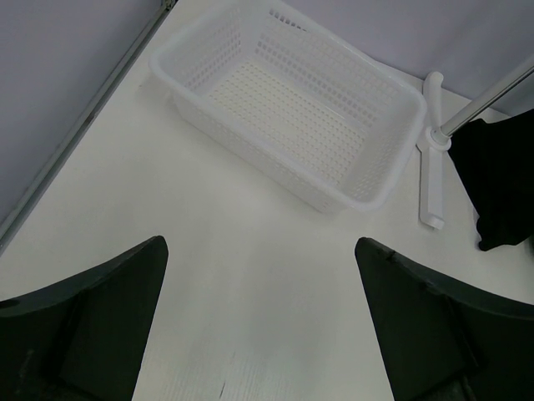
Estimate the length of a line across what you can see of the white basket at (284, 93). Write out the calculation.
Actual size: about 34.9 cm
Opposite edges: (186, 27), (401, 173)
Size in pixels = sqrt((401 - 186)^2 + (173 - 27)^2) = 260 px
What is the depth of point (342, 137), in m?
0.56
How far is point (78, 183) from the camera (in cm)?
41.5
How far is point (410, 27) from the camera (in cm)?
61.6
